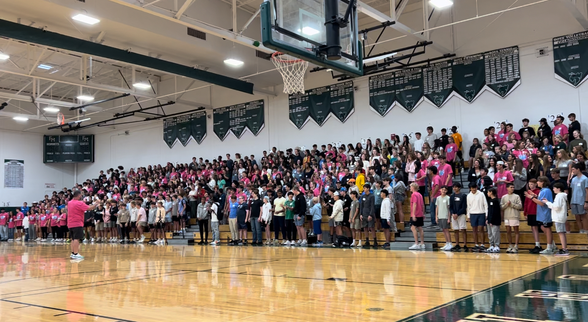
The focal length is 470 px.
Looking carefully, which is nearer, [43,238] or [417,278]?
[417,278]

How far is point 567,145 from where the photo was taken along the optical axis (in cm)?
1273

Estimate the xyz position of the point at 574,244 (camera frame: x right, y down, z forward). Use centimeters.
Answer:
(584, 173, 972)

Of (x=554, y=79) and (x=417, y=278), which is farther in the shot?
(x=554, y=79)

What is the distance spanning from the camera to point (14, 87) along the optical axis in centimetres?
2533

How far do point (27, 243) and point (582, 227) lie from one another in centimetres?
2162

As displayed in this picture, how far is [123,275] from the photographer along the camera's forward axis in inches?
304

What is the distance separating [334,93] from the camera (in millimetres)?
19359

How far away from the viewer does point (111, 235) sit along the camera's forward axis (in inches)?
768

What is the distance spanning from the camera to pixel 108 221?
19.1 m

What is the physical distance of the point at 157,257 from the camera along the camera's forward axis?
11094mm

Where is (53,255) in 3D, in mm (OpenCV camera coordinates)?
(-6686, 2620, 12992)

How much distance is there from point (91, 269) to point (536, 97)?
540 inches

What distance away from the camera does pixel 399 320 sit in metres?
3.90

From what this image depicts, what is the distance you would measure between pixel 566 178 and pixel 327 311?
29.6 feet

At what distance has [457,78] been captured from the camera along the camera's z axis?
16.3m

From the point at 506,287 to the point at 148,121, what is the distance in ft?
78.2

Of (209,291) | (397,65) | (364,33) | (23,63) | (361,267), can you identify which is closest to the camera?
(209,291)

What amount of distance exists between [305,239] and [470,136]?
701 centimetres

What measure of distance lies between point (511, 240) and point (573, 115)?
521 cm

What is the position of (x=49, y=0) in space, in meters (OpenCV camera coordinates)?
(-6.44, -4.21, 12.29)

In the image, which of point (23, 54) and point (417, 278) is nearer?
point (417, 278)

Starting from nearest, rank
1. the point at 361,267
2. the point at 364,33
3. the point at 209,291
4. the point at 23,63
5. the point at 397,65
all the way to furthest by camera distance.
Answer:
the point at 209,291 < the point at 361,267 < the point at 364,33 < the point at 397,65 < the point at 23,63
